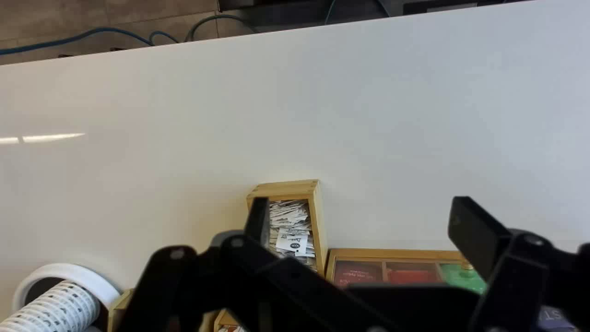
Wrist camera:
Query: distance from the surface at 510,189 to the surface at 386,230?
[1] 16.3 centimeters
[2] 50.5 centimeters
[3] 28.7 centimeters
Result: [1]
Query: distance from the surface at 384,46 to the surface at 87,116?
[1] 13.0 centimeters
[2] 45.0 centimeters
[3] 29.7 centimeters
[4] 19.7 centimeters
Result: [2]
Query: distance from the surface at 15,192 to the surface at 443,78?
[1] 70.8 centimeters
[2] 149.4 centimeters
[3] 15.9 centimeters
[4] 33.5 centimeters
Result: [1]
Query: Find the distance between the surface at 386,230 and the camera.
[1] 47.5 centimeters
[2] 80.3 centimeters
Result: [1]
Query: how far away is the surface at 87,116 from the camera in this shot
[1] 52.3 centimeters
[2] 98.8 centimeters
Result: [1]
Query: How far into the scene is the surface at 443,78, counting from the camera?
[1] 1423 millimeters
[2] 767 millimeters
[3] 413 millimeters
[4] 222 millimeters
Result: [3]
